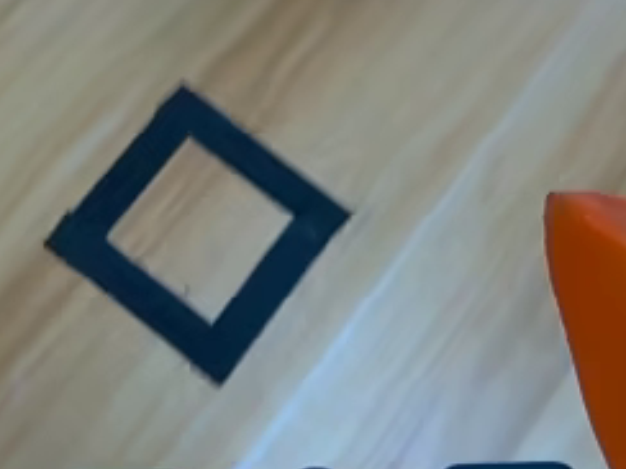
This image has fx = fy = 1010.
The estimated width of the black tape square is 10.0 centimeters.
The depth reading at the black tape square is 45.2 centimeters.
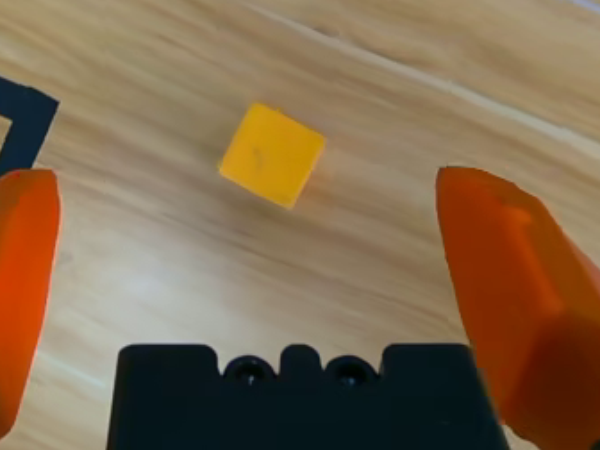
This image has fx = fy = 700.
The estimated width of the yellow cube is 4.0 centimeters.
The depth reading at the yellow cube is 33.6 centimeters.
